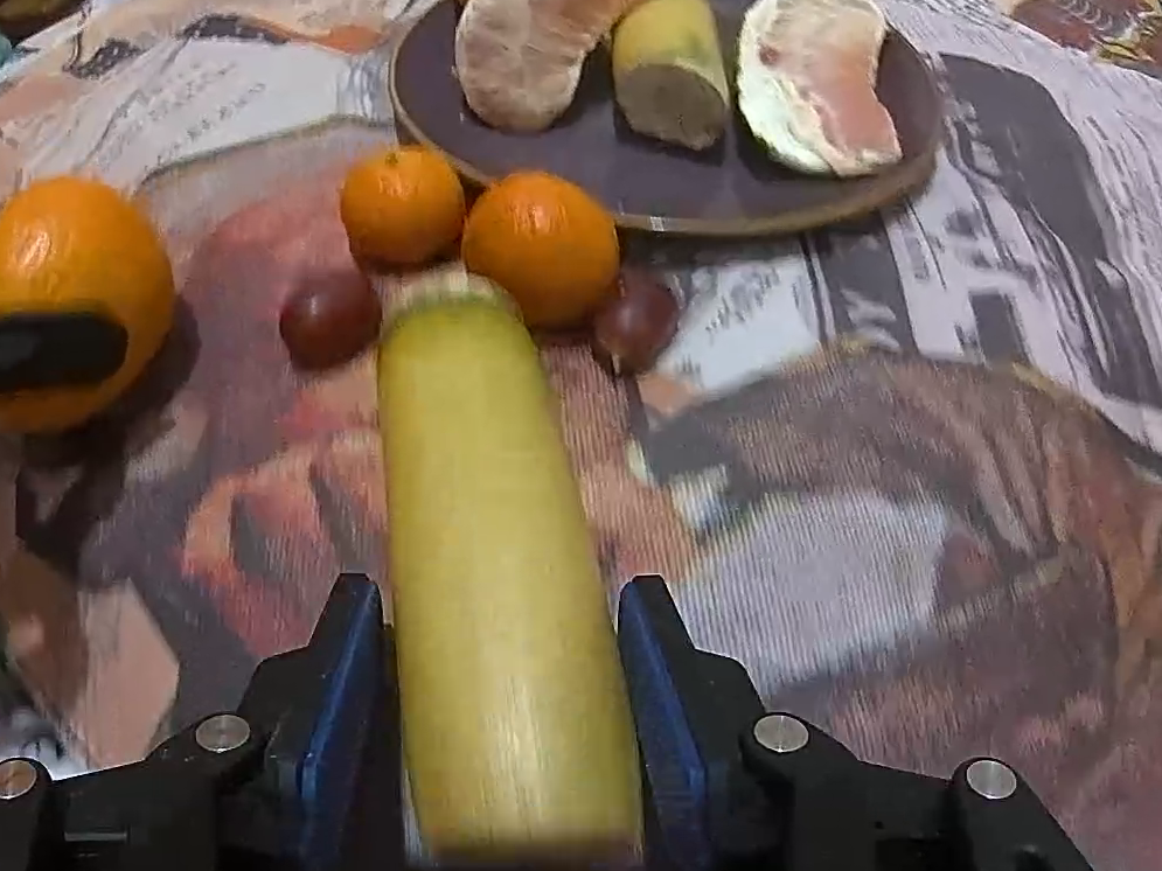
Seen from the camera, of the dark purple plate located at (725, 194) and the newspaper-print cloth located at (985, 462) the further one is the dark purple plate.
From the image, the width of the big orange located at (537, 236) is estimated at 3.6 cm.
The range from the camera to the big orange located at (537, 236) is 15.7 cm.
